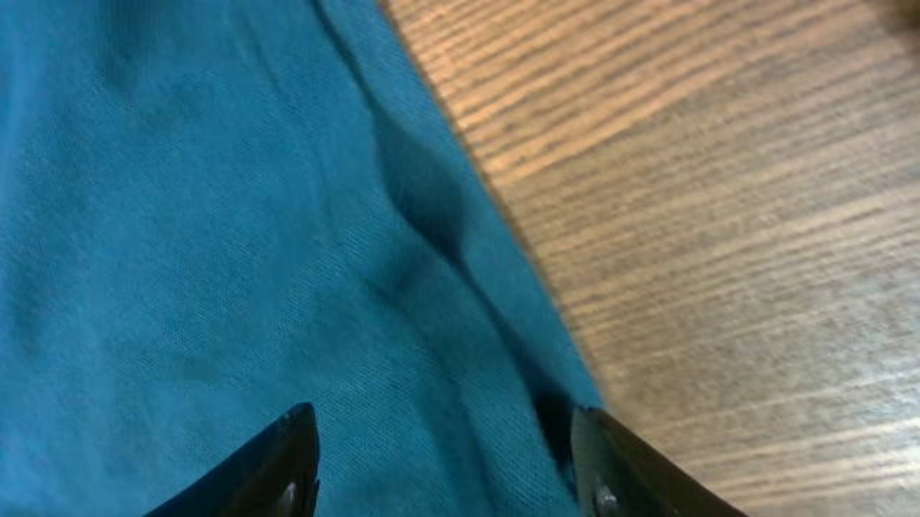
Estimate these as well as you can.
From the fingertips, how far forward (along the gripper axis) is the blue cloth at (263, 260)? -> 43 mm
Do you need to move left to be aligned with the blue cloth? -> yes
Does the hand have to go higher or lower in its camera image to point at the blue cloth? -> up
